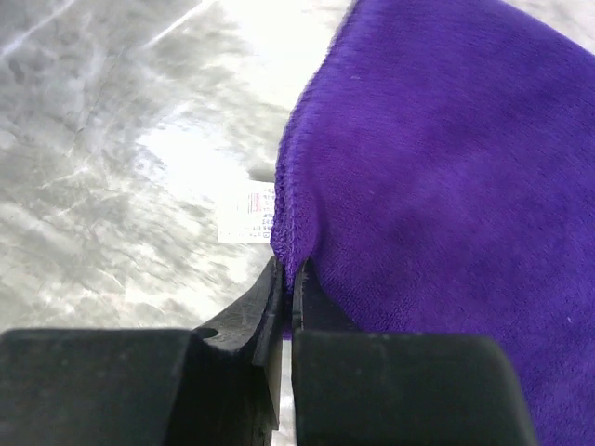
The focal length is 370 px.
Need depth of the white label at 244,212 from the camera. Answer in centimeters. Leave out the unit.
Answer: 16.0
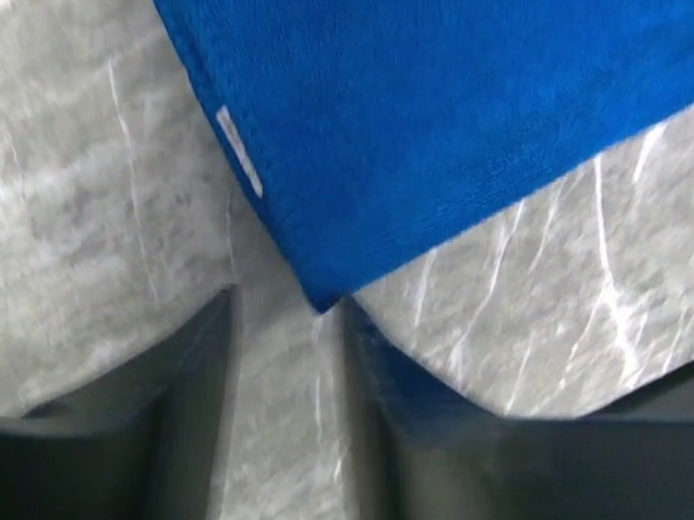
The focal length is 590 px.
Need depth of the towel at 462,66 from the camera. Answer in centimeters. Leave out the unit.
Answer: 16.3
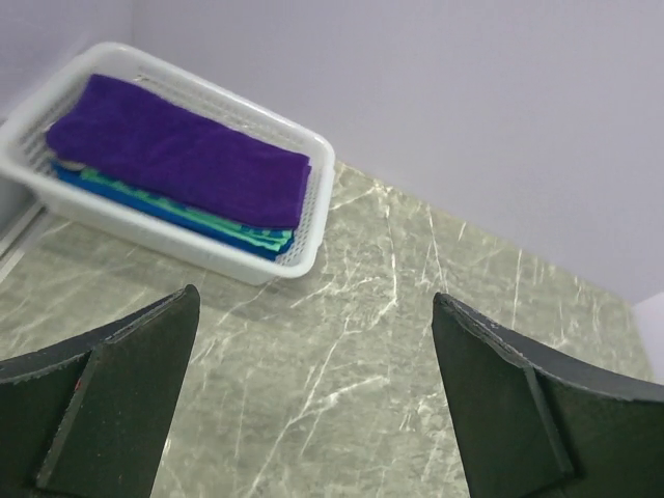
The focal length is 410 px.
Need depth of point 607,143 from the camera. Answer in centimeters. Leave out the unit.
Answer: 65.7
